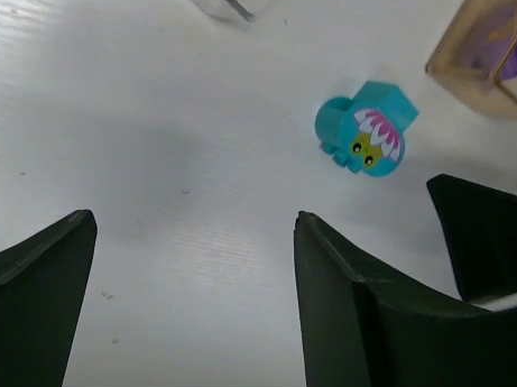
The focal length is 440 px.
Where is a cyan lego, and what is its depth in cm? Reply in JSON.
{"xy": [360, 129], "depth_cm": 30.1}
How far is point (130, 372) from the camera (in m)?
0.34
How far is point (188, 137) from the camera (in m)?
0.30
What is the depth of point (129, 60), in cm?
27.4
